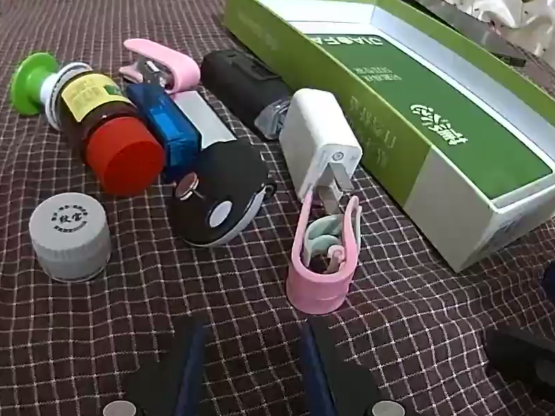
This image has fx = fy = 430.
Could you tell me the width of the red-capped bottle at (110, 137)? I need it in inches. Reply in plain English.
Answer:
Side to side, the width of the red-capped bottle at (110, 137) is about 1.1in.
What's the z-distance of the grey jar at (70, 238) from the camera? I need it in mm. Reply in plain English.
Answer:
The depth of the grey jar at (70, 238) is 127mm.
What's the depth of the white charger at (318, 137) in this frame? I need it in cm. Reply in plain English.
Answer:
The range from the camera to the white charger at (318, 137) is 15.7cm.
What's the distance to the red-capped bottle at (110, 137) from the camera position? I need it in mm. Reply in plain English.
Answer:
From where the picture was taken, the red-capped bottle at (110, 137) is about 150mm away.
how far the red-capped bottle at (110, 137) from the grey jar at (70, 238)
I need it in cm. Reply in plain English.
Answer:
A straight line from the red-capped bottle at (110, 137) to the grey jar at (70, 238) would be 4.4cm long.
